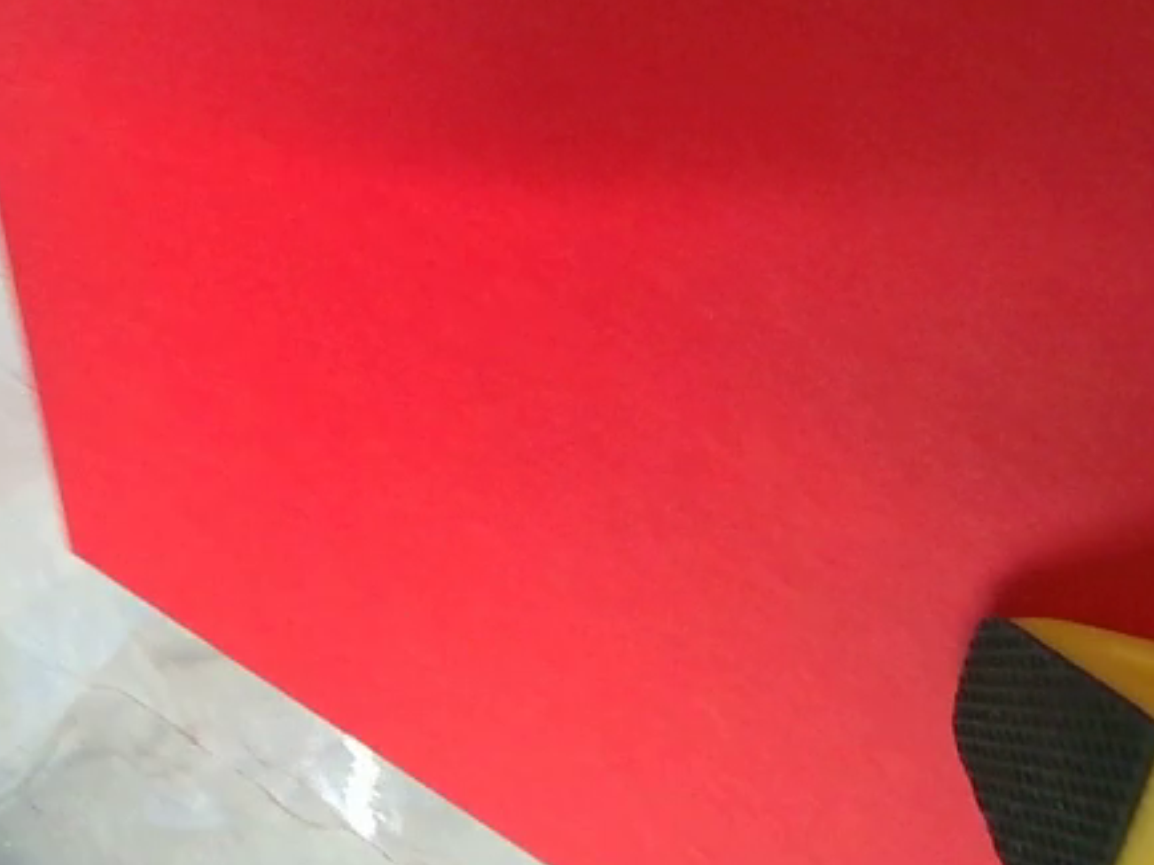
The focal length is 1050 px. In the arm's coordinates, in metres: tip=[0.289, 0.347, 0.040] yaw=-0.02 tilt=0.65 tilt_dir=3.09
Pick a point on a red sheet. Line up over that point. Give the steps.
Red sheet: pixel (639, 131)
Going straight down, the gripper lands at: (613, 509)
Error right in the picture ≈ 0.001 m
Error up in the picture ≈ 0.043 m
Picture right, in the arm's axes = (cos(yaw), sin(yaw)) = (cos(-0.02), sin(-0.02)) = (1.000, -0.020)
Picture up, in the arm's axes = (-sin(yaw), cos(yaw)) = (0.020, 1.000)
Move = error right × picture right + error up × picture up = 0.001 × (1.000, -0.020) + 0.043 × (0.020, 1.000) = (0.002, 0.043) m
New position = tip + move = (0.289, 0.347) + (0.002, 0.043) = (0.291, 0.390) m
Distance to move = √(0.002² + 0.043²) = 0.043 m
Already lined up (within 0.02 m)? 0.043 ≥ 0.02, so no
